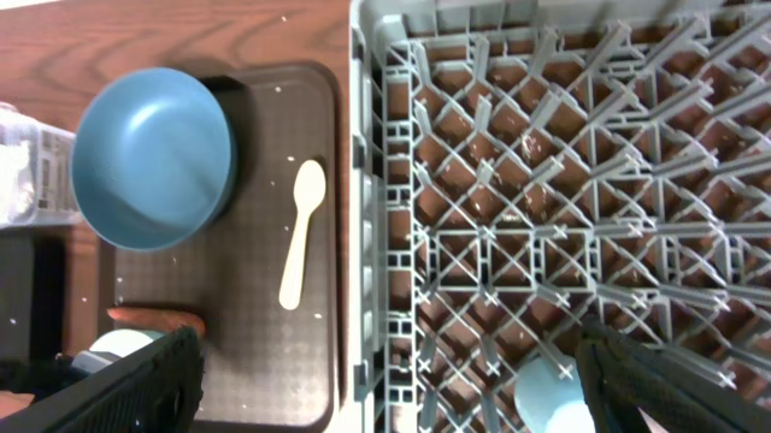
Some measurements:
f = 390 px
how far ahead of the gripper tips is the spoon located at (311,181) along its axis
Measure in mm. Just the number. 328
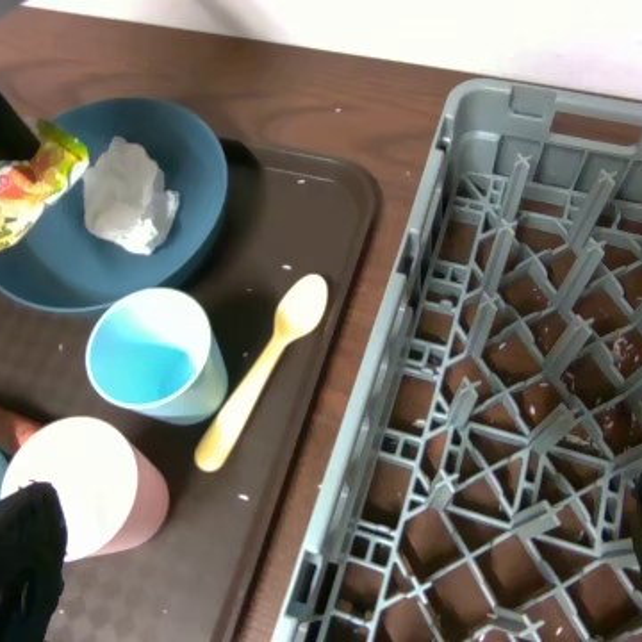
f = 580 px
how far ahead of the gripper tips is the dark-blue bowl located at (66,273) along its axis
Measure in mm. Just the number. 367
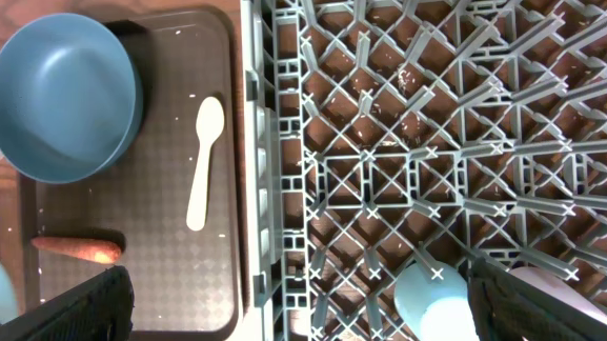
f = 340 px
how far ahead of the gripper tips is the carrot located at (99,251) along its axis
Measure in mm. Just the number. 263
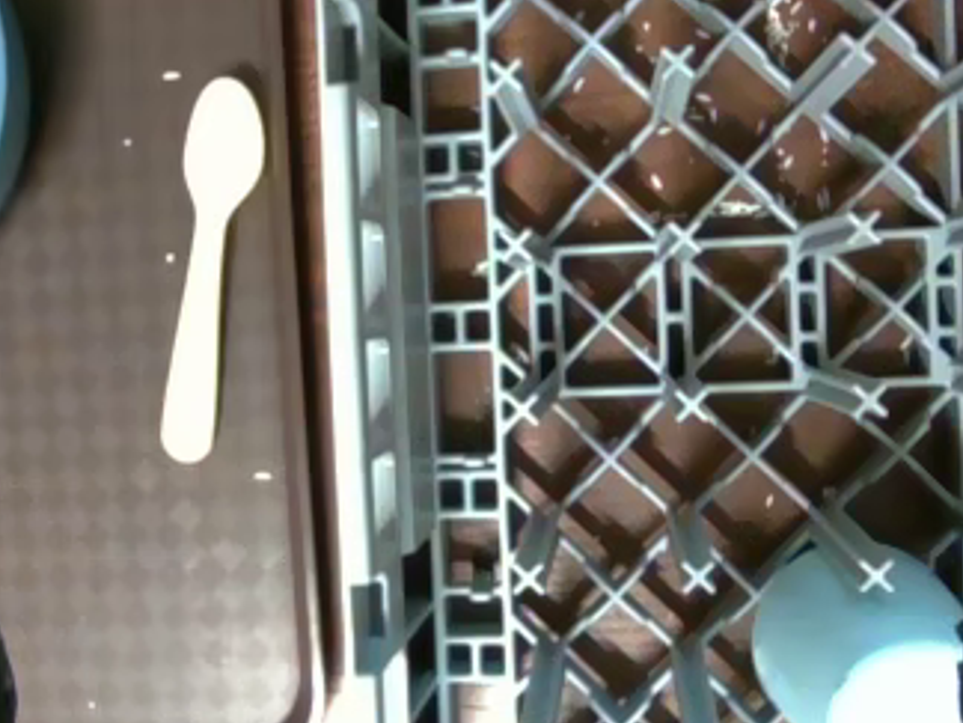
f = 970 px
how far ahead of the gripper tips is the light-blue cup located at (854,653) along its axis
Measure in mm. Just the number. 151
